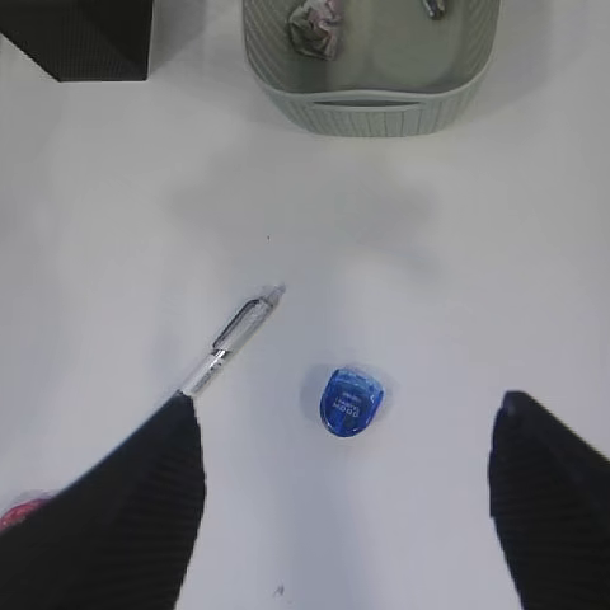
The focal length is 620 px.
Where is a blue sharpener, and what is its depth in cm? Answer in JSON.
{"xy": [351, 402], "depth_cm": 40.0}
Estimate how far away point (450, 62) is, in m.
0.449
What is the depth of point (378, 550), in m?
0.402
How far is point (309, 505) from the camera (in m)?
0.411
